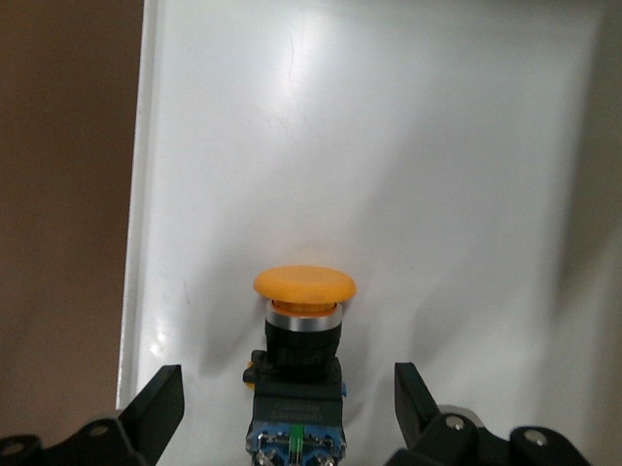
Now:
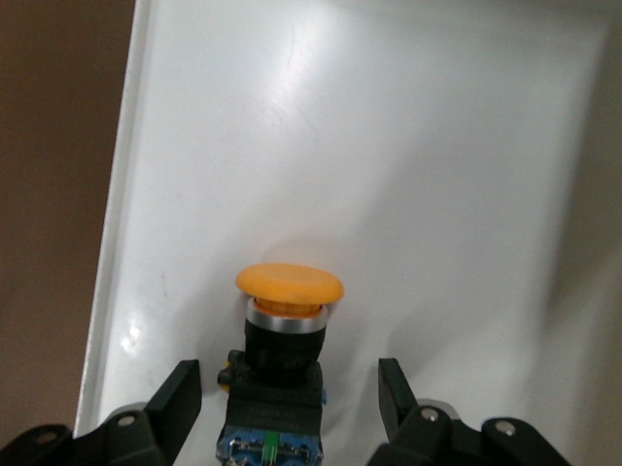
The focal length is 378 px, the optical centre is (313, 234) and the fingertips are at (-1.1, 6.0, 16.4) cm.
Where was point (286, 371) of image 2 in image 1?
[306, 367]
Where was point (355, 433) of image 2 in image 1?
[375, 423]
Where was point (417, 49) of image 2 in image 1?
[412, 49]
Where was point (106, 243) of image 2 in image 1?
[130, 257]
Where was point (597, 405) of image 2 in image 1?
[610, 389]
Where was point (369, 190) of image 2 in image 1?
[375, 189]
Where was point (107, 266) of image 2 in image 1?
[133, 278]
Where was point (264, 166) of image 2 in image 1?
[273, 174]
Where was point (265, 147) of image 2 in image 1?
[273, 155]
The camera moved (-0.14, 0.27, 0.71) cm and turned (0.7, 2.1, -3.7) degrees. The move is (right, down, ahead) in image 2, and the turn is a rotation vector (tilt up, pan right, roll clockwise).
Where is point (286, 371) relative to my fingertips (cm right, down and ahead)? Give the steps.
In image 1: (306, 367)
Lens distortion: small
Corrected for the turn = (306, 367) rotated by (-0.7, -2.1, 3.7) degrees = (283, 371)
Parallax in x = 283 − 286 = -3 px, too small to triangulate
Depth ≈ 12.8 cm
Right of the camera = (x − centre x) × depth / focal length = (286 − 313) × 12.8 / 378 = -0.9 cm
Down from the camera = (y − centre y) × depth / focal length = (371 − 234) × 12.8 / 378 = 4.6 cm
From the fingertips = (right, down, depth) − fingertips = (-0.9, 4.6, 12.8) − (-1.1, 6.0, 16.4) = (0.2, -1.4, -3.6) cm
If I closed now, would that point be between the fingertips? maybe
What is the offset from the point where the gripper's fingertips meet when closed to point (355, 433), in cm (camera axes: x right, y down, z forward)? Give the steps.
In image 1: (375, 423)
Lens distortion: small
Corrected for the turn = (375, 423) rotated by (-0.7, -2.1, 3.7) degrees = (349, 431)
Parallax in x = 349 − 355 = -6 px, too small to triangulate
Depth ≈ 16.3 cm
Right of the camera = (x − centre x) × depth / focal length = (355 − 313) × 16.3 / 378 = 1.8 cm
Down from the camera = (y − centre y) × depth / focal length = (433 − 234) × 16.3 / 378 = 8.6 cm
From the fingertips = (right, down, depth) − fingertips = (1.8, 8.6, 16.3) − (-1.1, 6.0, 16.4) = (2.9, 2.6, -0.1) cm
If I closed now, would that point be between the fingertips? no
